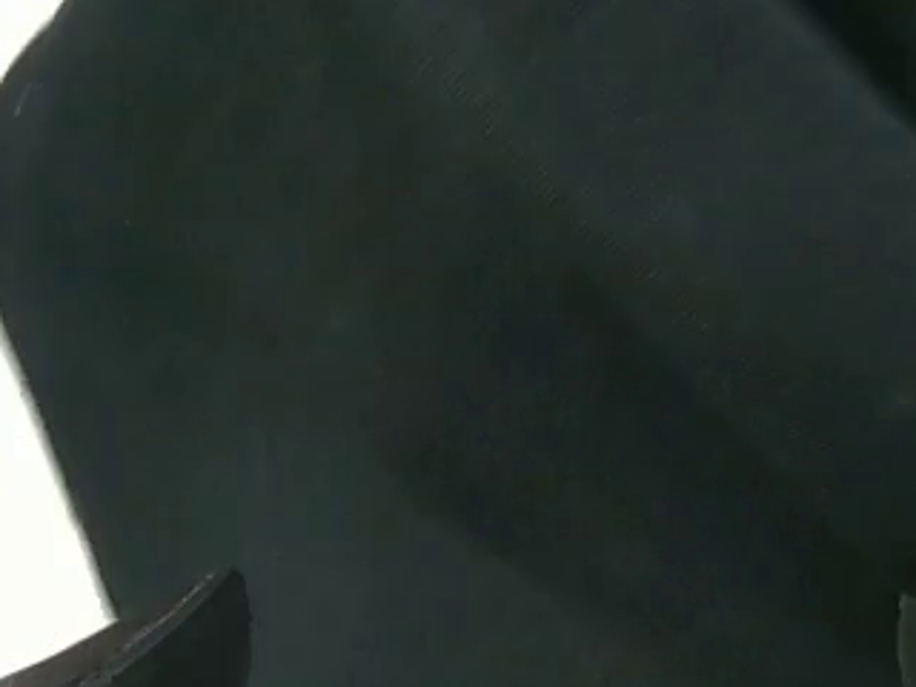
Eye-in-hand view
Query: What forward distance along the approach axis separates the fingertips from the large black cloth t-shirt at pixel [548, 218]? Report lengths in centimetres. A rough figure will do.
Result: approx. 5 centimetres
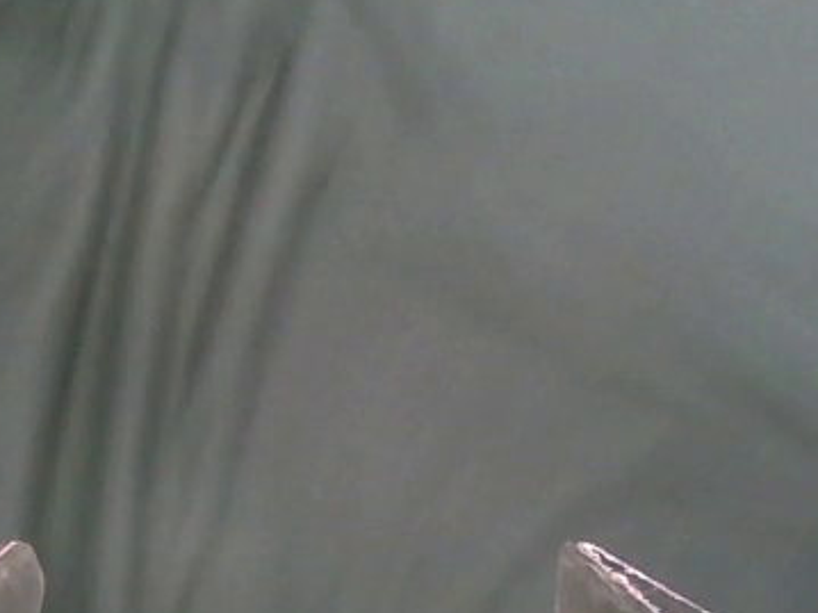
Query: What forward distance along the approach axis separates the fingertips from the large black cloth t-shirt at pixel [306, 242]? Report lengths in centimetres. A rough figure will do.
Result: approx. 18 centimetres
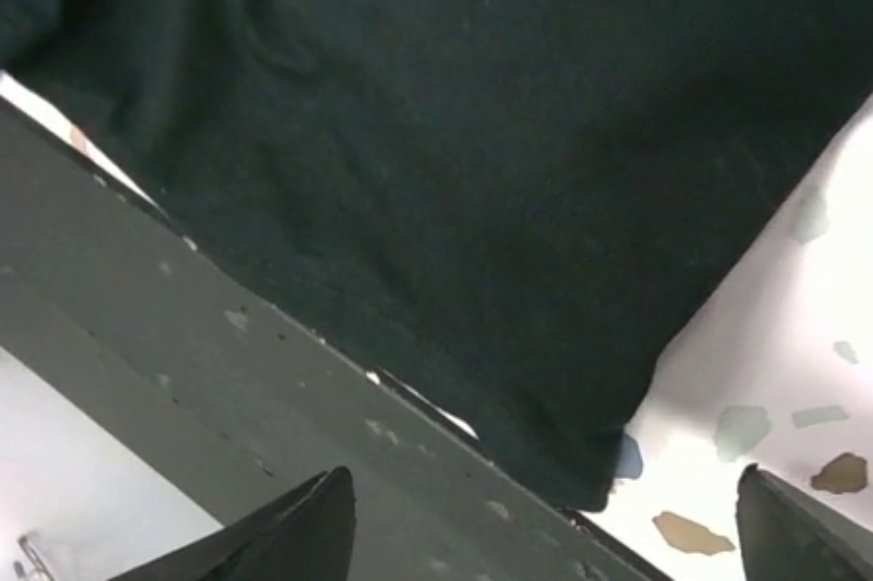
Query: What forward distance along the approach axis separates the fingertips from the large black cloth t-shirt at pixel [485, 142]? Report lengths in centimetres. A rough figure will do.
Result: approx. 5 centimetres
